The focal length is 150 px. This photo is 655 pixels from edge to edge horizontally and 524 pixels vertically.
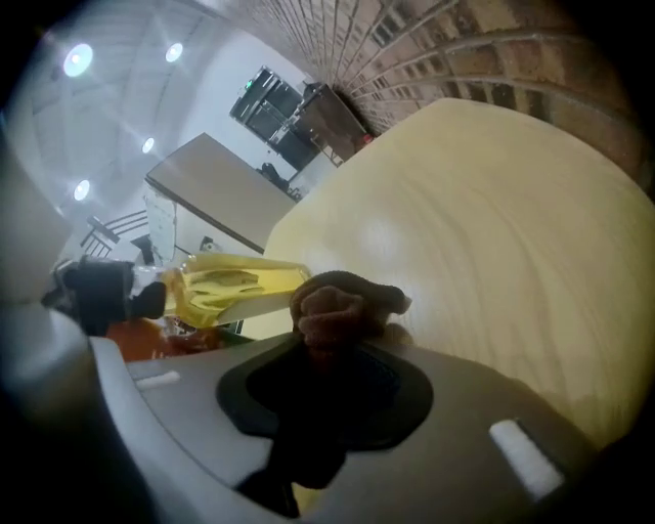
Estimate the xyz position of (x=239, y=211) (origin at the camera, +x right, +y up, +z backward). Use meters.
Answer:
(-0.904, 0.477, -1.429)

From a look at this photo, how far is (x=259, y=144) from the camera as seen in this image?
12.557 feet

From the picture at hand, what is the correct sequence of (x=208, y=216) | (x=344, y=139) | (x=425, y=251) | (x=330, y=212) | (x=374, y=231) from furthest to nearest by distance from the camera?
1. (x=344, y=139)
2. (x=208, y=216)
3. (x=330, y=212)
4. (x=374, y=231)
5. (x=425, y=251)

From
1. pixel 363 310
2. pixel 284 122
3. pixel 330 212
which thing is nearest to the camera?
pixel 363 310

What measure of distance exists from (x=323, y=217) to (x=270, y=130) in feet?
17.23

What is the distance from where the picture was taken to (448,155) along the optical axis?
137 millimetres

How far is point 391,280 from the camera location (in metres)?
0.13

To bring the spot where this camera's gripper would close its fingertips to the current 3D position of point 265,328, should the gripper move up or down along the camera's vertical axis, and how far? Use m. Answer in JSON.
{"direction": "down", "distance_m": 0.065}

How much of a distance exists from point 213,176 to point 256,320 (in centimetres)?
172.1

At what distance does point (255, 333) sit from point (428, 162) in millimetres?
380

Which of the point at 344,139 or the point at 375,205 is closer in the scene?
the point at 375,205

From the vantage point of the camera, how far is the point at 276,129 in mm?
3634

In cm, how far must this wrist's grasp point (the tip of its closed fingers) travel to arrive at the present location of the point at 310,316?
2.5

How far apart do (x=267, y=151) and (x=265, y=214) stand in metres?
3.76

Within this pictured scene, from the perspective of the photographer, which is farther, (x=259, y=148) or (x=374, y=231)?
(x=259, y=148)

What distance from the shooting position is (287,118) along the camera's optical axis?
3.40m

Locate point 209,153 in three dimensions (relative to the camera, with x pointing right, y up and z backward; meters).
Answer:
(-1.309, 1.155, -1.257)

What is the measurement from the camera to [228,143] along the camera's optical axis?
11.943 feet

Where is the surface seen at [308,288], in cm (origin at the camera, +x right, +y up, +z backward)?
(-1.4, -2.1, -10.6)

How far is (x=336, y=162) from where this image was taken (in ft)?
8.74

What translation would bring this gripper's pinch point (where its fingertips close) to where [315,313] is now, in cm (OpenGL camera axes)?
(-0.1, 1.9, 1.5)

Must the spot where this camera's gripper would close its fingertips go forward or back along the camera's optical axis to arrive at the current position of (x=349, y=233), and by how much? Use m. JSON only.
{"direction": "forward", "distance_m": 0.095}

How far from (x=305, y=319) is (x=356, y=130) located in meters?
1.87

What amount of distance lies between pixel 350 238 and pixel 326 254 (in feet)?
0.13

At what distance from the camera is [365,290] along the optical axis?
0.363ft

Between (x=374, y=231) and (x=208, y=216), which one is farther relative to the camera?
(x=208, y=216)

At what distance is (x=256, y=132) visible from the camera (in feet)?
11.93
